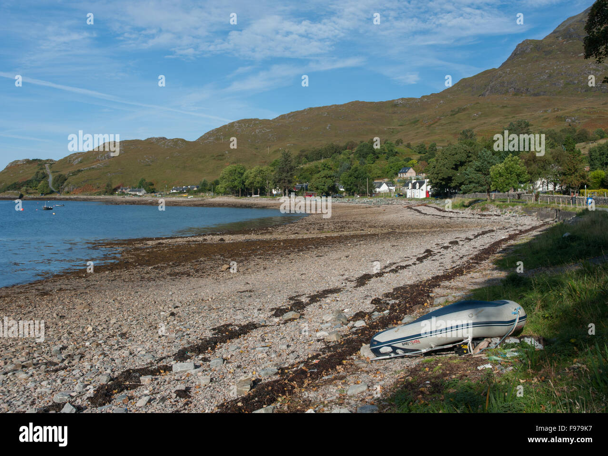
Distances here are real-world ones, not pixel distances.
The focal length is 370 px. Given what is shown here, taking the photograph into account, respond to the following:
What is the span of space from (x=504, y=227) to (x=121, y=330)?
120ft

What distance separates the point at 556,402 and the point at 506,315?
2908mm

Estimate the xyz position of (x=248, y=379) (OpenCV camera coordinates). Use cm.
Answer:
(-113, 311, 766)

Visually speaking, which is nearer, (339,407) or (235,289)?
(339,407)

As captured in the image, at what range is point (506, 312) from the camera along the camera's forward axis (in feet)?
26.0

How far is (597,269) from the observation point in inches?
405

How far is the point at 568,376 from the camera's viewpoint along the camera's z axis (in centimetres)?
572

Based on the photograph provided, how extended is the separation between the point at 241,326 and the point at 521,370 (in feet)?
25.9

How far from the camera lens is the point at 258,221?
203 ft

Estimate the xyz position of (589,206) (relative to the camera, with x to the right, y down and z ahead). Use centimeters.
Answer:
(2632, -200, 3435)

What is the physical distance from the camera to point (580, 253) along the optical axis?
583 inches

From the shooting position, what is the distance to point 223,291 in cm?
1713

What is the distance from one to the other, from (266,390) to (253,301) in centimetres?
795

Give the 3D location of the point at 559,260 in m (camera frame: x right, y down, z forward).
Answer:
(10.25, 1.32, 14.96)

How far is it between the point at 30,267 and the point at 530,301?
28.2 m

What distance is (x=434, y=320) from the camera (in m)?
7.89

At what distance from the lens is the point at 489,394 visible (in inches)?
213

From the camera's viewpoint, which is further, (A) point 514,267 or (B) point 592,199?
(B) point 592,199

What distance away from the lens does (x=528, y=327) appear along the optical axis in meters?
8.49
